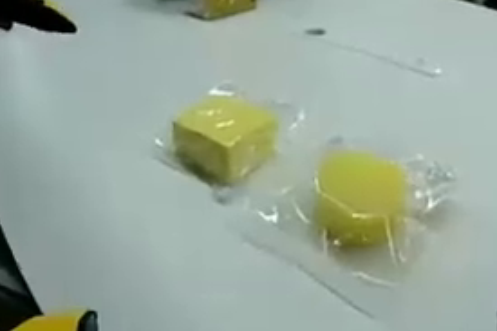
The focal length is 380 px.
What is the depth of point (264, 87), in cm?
51.4
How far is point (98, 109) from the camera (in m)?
0.47
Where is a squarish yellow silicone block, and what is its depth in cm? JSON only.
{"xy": [226, 134], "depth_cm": 34.8}
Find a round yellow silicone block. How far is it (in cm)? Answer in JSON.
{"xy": [362, 189], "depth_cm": 29.5}
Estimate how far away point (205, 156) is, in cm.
35.1
